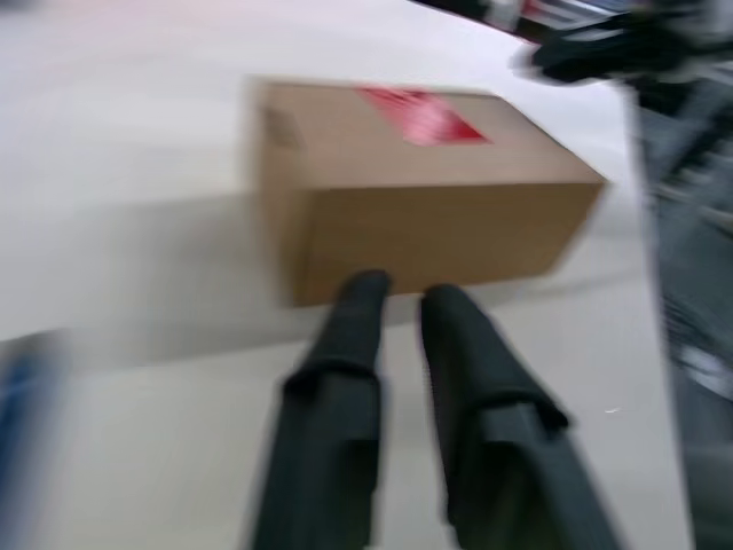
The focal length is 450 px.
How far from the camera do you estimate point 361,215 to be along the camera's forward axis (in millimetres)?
169

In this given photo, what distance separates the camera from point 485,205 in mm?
186

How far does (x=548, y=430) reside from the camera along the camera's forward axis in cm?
6.4

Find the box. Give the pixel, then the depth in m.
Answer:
(424, 188), 0.170 m

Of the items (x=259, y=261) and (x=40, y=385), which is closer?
(x=40, y=385)

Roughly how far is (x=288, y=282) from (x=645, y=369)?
0.168m

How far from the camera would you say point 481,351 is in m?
0.071

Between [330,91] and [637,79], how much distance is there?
0.642ft

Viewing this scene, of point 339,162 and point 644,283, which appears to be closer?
point 339,162

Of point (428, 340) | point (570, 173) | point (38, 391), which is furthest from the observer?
point (570, 173)

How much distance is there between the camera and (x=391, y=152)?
0.183 meters

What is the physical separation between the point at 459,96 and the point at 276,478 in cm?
23.8

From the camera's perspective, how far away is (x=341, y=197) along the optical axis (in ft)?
0.529

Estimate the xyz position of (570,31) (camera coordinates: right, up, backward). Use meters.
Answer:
(0.127, 0.152, -0.275)

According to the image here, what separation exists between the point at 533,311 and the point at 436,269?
0.056 m

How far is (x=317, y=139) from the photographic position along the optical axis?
0.595 feet

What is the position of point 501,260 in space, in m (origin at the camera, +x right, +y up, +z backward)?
(0.065, 0.008, -0.216)

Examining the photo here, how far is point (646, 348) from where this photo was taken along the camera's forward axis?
0.712 feet
